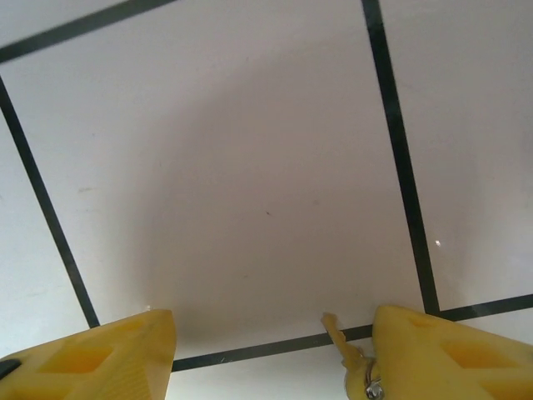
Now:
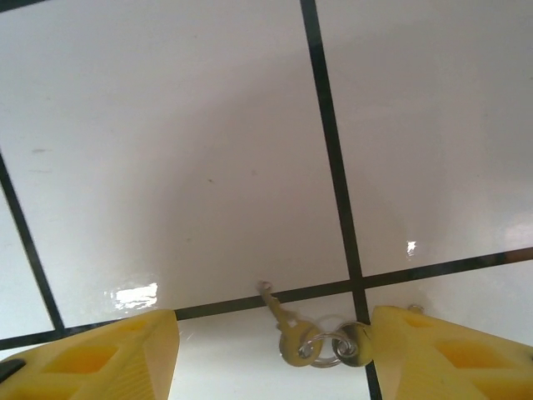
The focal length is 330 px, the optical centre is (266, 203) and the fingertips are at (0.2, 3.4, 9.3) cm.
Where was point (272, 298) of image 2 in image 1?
[338, 331]
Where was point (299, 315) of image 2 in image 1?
[368, 352]
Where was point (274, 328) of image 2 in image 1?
[340, 366]
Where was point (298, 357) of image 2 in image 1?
[365, 397]
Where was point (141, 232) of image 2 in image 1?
[192, 268]
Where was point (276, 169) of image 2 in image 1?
[340, 197]
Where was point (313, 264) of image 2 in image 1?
[384, 297]
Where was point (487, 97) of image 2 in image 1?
out of view
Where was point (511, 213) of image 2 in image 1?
out of view
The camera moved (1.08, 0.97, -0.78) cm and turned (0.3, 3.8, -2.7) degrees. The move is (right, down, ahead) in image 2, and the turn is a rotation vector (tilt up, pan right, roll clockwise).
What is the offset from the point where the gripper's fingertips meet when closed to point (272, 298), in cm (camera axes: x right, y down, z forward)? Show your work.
Match in image 1: (338, 331)
Lens distortion: small
With the camera's turn undone = (338, 331) rotated by (-0.3, -3.8, 2.7) degrees = (309, 334)
Shift in x = 309 - 272 = 37 px
Pixels from centre = 309 - 266 = 43 px
Depth = (focal length * move right - pixels from centre * move ahead) / shift = (330 * 1.08 - 43 * (-0.78)) / 37 = (356.4 - (-33.54)) / 37 = 389.94 / 37 = 10.5 cm
Right of the camera = (x - centre x) * depth / focal length = (272 - 266) * 10.5 / 330 = 0.2 cm
Down from the camera = (y - centre y) * depth / focal length = (298 - 203) * 10.5 / 330 = 3.0 cm
Offset = (right, down, depth) - fingertips = (0.2, 3.0, 10.5) - (0.2, 3.4, 9.3) = (0.0, -0.4, 1.2) cm
Between the fingers? maybe
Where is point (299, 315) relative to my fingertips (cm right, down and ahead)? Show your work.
Match in image 1: (368, 352)
Lens distortion: small
With the camera's turn undone = (368, 352) rotated by (-0.3, -3.8, 2.7) degrees = (338, 356)
Shift in y = 356 - 315 = 41 px
Pixels from centre = 356 - 203 = 153 px
Depth = (focal length * move down - pixels from centre * move ahead) / shift = (330 * 0.97 - 153 * (-0.78)) / 41 = (320.1 - (-119.34)) / 41 = 439.44 / 41 = 10.7 cm
Right of the camera = (x - centre x) * depth / focal length = (299 - 266) * 10.7 / 330 = 1.1 cm
Down from the camera = (y - centre y) * depth / focal length = (315 - 203) * 10.7 / 330 = 3.6 cm
Offset = (right, down, depth) - fingertips = (1.1, 3.6, 10.7) - (0.2, 3.4, 9.3) = (0.9, 0.2, 1.4) cm
Between the fingers? maybe
